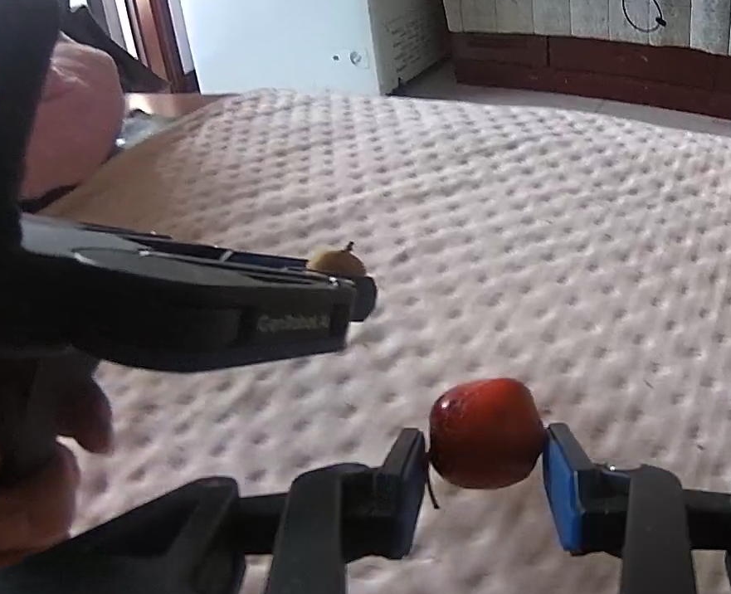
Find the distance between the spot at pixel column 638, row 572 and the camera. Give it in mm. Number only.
62
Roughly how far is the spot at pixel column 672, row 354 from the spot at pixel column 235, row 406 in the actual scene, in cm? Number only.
20.4
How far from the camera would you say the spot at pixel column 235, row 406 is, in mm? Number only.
283
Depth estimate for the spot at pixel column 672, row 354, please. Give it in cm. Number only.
25.3
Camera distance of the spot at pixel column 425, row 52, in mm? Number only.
1983
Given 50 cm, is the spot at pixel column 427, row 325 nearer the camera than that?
Yes.
